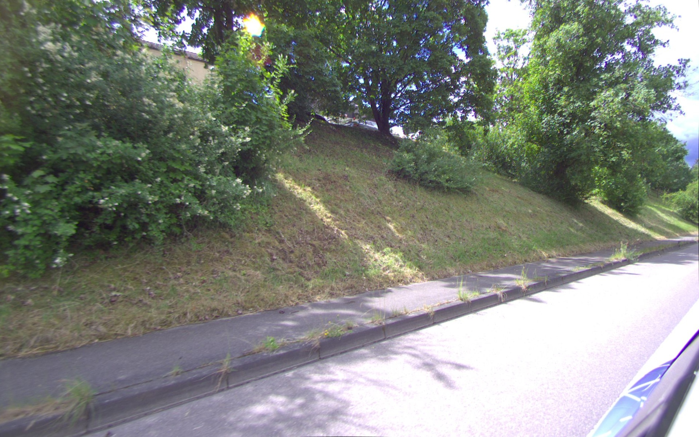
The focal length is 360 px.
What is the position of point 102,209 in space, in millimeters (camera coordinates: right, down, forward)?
(-3568, -61, 5318)

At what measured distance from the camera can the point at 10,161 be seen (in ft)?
15.3

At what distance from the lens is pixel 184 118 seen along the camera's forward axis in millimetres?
5798

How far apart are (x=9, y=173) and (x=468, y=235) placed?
32.1 ft

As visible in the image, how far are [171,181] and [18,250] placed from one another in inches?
86.9

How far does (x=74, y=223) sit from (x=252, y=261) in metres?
2.45

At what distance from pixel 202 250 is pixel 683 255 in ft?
58.1

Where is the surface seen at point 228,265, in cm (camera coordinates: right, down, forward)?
(-183, 77, 566)

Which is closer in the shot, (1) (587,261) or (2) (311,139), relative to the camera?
(1) (587,261)

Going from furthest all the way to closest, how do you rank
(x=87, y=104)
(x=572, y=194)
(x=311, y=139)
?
(x=572, y=194)
(x=311, y=139)
(x=87, y=104)

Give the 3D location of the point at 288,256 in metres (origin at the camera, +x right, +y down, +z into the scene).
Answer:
(-1.02, 0.73, 6.58)

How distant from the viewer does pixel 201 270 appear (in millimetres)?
5378

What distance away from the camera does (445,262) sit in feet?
27.8

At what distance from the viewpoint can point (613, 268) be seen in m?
10.5

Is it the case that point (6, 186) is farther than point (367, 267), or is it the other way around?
point (367, 267)

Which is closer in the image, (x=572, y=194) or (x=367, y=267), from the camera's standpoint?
(x=367, y=267)

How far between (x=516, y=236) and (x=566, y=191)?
11286 mm

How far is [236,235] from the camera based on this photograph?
6366 millimetres

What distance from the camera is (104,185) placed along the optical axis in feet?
15.6

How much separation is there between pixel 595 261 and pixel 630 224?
16245mm

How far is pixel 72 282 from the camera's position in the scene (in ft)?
14.2

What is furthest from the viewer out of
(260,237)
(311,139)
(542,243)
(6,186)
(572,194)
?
(572,194)

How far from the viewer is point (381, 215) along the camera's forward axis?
31.3 feet
